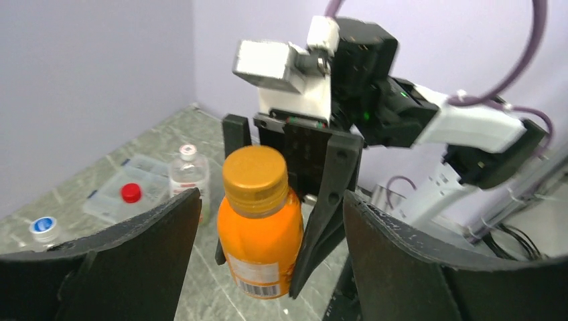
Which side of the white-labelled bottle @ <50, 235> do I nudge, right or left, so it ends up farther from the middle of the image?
Right
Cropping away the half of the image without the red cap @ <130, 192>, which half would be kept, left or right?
Left
